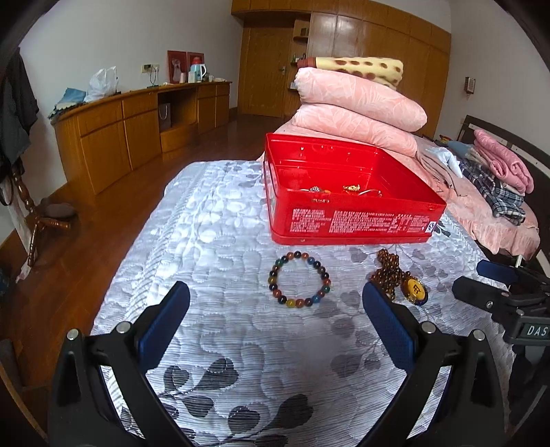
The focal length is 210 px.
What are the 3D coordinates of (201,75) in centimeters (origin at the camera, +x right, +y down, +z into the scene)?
(-82.2, -165.0, 179.0)

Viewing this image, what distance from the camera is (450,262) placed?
0.234 meters

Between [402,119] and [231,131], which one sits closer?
[402,119]

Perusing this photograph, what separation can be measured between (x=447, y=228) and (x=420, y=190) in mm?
108

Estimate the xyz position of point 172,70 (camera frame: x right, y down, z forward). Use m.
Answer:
(-1.208, -1.803, 1.739)

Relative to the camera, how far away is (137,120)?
1.179 metres

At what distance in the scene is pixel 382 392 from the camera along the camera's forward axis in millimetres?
112

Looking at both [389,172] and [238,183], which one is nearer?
[238,183]

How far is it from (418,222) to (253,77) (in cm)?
418.5

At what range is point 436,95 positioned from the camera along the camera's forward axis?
85.98 inches

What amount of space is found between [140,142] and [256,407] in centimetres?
175.9

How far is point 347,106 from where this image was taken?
2.682 ft

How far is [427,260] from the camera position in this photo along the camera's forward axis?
237 mm

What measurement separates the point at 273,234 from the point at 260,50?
4.241 metres

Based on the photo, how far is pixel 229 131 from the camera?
2.429 meters

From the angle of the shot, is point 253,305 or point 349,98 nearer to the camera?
point 253,305

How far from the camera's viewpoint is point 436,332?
56mm

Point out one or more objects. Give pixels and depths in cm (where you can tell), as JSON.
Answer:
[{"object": "grey leaf-patterned quilt", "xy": [213, 220], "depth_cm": 26.0}, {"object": "multicoloured bead bracelet", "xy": [300, 280]}]
